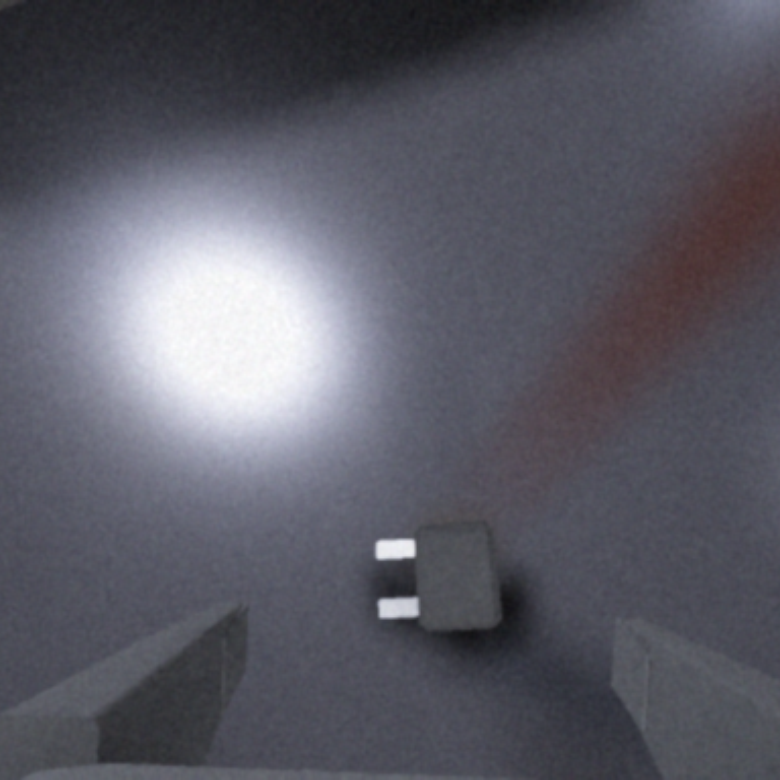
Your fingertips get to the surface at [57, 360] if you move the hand 16.9 cm to the left, 6.5 cm up and 15.4 cm forward.
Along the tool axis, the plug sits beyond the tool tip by 8.9 cm.
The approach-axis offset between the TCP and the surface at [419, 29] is 18.9 cm.
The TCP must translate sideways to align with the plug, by 1.2 cm to the right.
